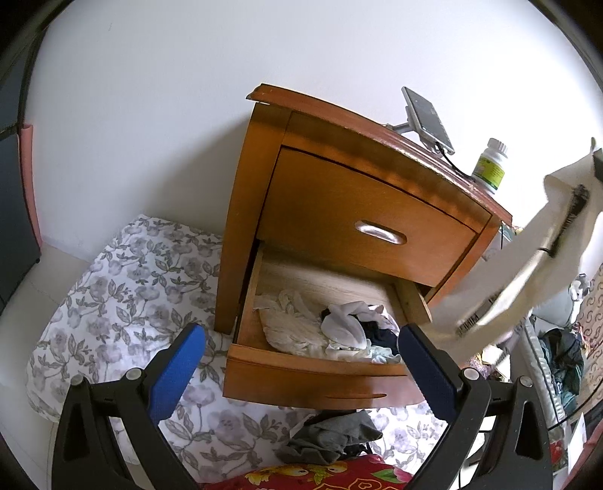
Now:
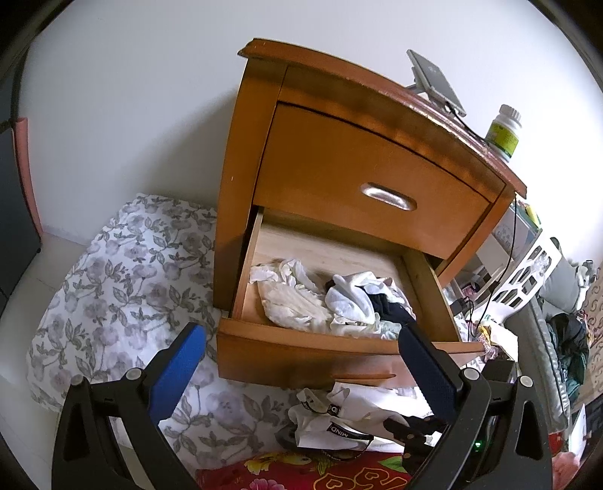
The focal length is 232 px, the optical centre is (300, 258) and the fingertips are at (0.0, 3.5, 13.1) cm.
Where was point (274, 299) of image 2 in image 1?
[274, 326]
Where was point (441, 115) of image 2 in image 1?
[430, 158]
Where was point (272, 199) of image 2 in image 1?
[274, 233]
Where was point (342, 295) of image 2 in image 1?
[337, 322]
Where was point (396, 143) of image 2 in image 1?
[388, 183]
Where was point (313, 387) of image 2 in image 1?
[310, 407]
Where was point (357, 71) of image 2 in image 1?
[354, 119]
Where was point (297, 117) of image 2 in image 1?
[299, 160]
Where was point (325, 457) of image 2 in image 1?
[322, 469]
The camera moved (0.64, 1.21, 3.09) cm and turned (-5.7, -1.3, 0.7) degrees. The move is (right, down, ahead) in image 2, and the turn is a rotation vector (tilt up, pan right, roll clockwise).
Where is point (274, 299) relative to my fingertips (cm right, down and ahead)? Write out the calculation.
Same point in image 1: (274, 326)
Lens distortion: small
Corrected for the turn = (274, 326) rotated by (5.7, 1.3, -0.7) degrees = (281, 302)
Parallax in x = 281 − 274 = 7 px, too small to triangulate
Depth ≈ 31.1 cm
Right of the camera = (x − centre x) × depth ÷ focal length = (274 − 300) × 31.1 ÷ 232 = -3.5 cm
Down from the camera = (y − centre y) × depth ÷ focal length = (299 − 258) × 31.1 ÷ 232 = 5.5 cm
From the fingertips = (right, down, depth) − fingertips = (-3.5, 5.5, 31.1) − (0.0, 3.5, 13.1) = (-3.5, 2.0, 18.0) cm
If I closed now, would that point be between the fingertips? no
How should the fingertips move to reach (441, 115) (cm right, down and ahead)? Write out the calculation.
Same point in image 1: (430, 158)
Lens distortion: too large to triangulate
Depth ≈ 19.5 cm
Right of the camera ≈ 16.4 cm
Down from the camera ≈ -16.8 cm
From the fingertips = (right, down, depth) − fingertips = (16.4, -16.8, 19.5) − (0.0, 3.5, 13.1) = (16.4, -20.3, 6.4) cm
If I closed now, would that point be between the fingertips? no
